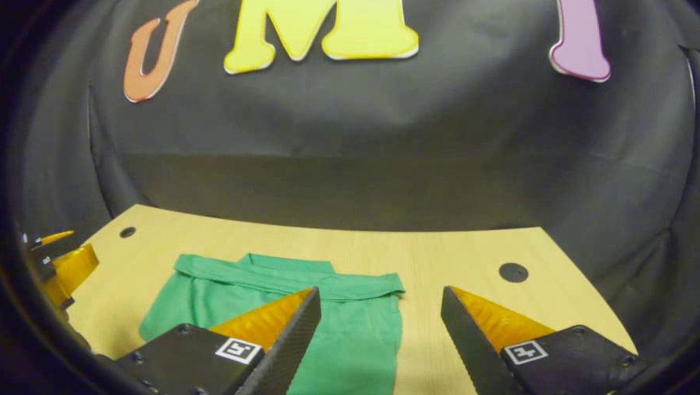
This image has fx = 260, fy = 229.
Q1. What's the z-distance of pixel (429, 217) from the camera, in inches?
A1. 18.6 in

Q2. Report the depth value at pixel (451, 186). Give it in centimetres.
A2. 42.0 cm

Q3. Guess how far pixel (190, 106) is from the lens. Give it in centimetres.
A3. 41.7 cm

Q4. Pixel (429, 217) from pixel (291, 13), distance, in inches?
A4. 19.7 in

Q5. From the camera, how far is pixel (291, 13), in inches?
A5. 12.3 in

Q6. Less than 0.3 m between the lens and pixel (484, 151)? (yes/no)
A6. No

